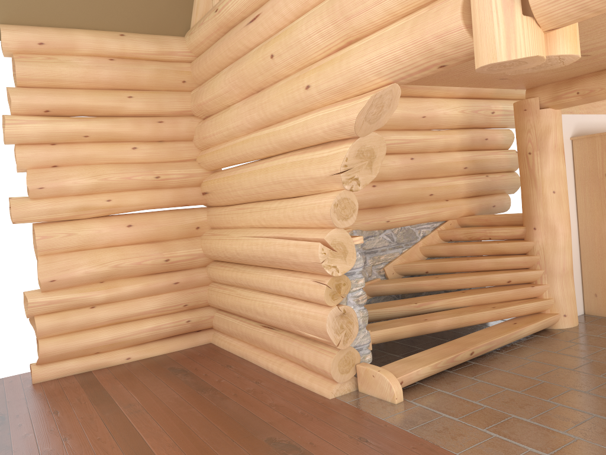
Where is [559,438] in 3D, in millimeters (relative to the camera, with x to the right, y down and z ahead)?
(1885, 1546, 3856)

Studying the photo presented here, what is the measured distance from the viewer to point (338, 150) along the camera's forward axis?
475cm

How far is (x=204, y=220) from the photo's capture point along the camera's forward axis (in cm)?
760

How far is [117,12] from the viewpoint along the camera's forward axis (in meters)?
6.84

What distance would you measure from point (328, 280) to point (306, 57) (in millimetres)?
2119

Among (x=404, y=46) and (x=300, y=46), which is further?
(x=300, y=46)

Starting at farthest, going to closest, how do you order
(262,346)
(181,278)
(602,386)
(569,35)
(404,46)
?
(181,278) → (262,346) → (602,386) → (404,46) → (569,35)

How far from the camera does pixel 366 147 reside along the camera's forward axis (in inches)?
185

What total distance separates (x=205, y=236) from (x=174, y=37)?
284 cm

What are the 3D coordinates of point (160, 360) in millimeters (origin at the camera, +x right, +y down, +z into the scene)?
(-1898, 1764, 6968)

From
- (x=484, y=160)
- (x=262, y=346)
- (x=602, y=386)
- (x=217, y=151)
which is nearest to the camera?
(x=602, y=386)

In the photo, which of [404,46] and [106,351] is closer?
[404,46]

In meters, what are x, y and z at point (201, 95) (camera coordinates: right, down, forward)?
(-1.36, -1.76, 7.02)

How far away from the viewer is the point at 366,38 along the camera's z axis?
4164 mm

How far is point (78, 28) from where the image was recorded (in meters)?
6.74

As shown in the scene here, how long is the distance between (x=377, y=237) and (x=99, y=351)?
12.9 ft

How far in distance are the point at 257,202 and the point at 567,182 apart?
416cm

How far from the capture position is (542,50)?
300 cm

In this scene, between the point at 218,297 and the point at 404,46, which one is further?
the point at 218,297

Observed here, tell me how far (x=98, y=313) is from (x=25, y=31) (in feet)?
11.8

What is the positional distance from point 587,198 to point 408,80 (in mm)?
4265

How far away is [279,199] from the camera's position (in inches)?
235

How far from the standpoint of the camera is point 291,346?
5.71 m
